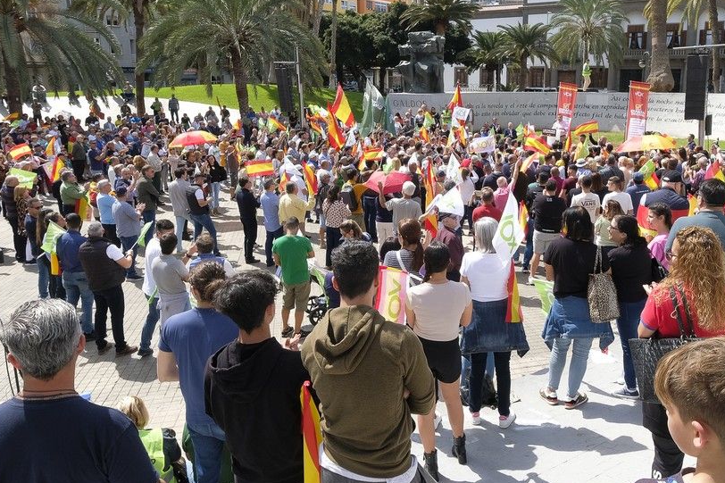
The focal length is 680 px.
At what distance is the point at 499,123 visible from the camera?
3818 centimetres

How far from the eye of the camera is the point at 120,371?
24.8ft

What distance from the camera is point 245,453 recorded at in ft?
9.86

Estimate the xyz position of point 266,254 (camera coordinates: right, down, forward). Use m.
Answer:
(-1.77, 0.24, 12.48)

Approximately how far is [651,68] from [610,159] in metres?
19.9

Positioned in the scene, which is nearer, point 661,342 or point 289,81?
point 661,342

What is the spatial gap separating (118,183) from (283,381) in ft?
32.5

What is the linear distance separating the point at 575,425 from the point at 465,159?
31.8 ft

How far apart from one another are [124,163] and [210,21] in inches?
598

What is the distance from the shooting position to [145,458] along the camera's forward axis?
2326 mm

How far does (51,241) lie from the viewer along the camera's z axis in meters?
7.95

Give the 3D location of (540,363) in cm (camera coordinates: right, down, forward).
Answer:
(190, 130, 730)

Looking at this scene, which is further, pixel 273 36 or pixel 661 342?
pixel 273 36

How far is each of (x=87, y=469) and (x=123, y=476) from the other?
119 millimetres

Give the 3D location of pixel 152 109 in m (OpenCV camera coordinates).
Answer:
(-11.54, -7.25, 37.08)

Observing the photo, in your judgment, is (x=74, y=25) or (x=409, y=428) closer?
(x=409, y=428)

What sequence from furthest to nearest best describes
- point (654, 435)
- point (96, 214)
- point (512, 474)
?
point (96, 214), point (512, 474), point (654, 435)

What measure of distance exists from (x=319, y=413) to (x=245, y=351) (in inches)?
16.6

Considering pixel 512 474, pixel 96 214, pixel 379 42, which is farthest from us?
pixel 379 42

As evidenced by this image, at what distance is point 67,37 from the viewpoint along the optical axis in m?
22.9

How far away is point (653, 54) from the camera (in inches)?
1149

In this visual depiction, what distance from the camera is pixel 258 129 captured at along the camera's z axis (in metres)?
26.8

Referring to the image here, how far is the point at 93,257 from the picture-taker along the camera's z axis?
7.36 metres
